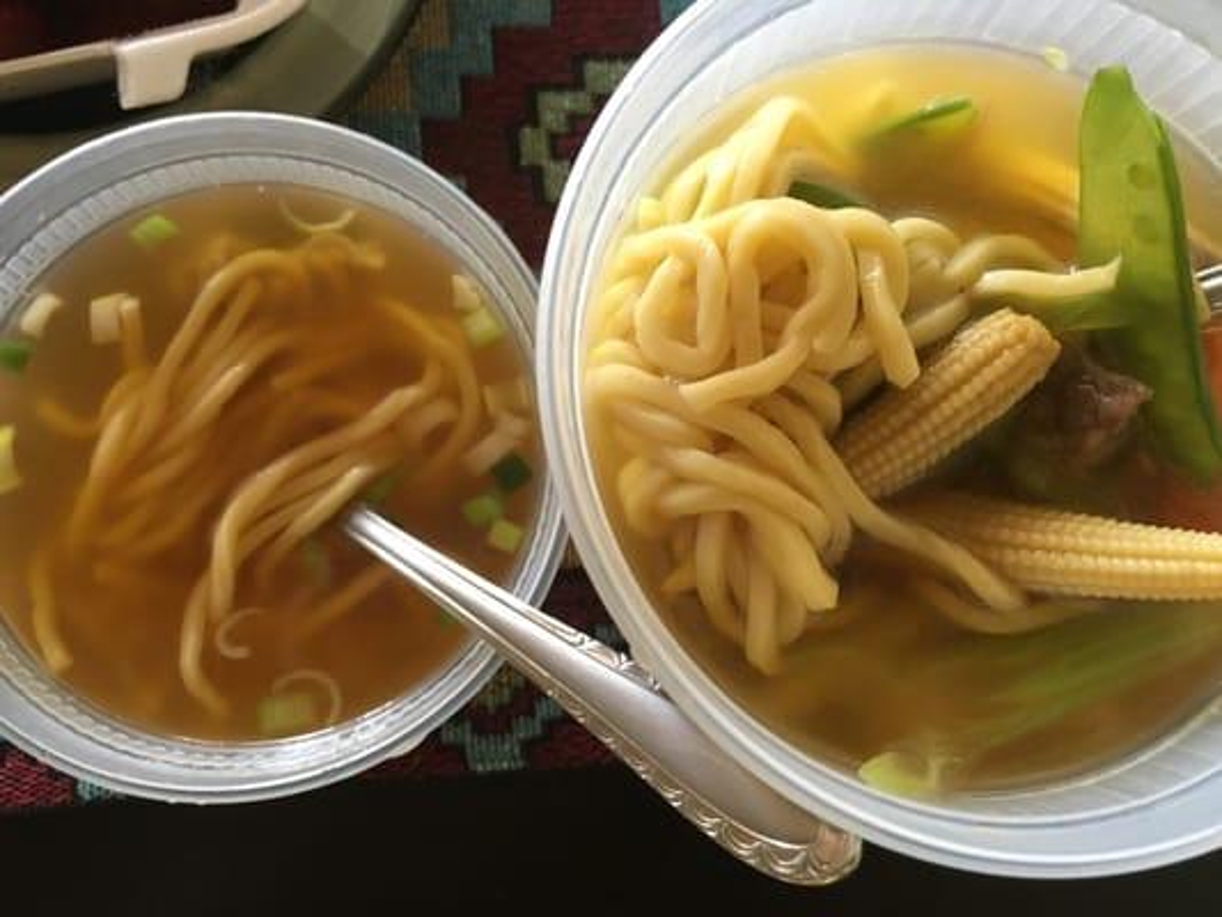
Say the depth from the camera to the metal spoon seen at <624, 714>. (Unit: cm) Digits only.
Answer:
39.2
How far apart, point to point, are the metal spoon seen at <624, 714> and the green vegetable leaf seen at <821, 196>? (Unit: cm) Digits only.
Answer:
10.4
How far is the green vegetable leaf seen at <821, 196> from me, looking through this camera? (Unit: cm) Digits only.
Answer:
42.5
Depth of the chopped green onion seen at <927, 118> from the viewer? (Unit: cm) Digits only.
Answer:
43.4
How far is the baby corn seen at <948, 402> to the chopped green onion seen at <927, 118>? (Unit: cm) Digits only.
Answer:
6.0
